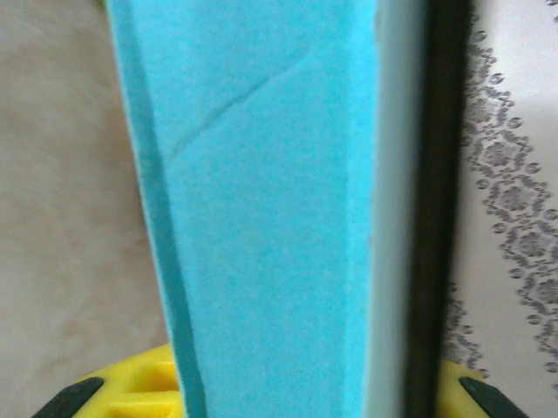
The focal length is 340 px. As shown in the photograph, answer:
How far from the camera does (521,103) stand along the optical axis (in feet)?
1.36

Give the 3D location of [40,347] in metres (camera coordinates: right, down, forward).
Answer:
(-0.169, 0.096, 0.240)

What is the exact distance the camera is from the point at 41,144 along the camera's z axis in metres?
0.29

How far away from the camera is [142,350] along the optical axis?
305 mm

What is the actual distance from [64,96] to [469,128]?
466 millimetres

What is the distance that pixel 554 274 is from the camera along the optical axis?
1.342 ft

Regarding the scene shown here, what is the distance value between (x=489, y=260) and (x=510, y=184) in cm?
10.1

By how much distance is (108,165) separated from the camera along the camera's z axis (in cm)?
33.7

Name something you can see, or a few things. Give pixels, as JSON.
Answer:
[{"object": "box", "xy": [270, 219]}]

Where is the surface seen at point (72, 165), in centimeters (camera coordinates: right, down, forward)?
(-18.5, -4.2, 30.6)

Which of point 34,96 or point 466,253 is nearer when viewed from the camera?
point 34,96

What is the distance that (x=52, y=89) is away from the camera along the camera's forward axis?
312mm

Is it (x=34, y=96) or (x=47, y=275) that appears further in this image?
(x=34, y=96)

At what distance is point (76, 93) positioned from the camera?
1.090 ft

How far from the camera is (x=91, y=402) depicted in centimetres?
5.7

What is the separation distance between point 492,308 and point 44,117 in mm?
544

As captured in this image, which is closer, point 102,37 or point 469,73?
point 102,37

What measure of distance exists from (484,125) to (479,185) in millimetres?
76
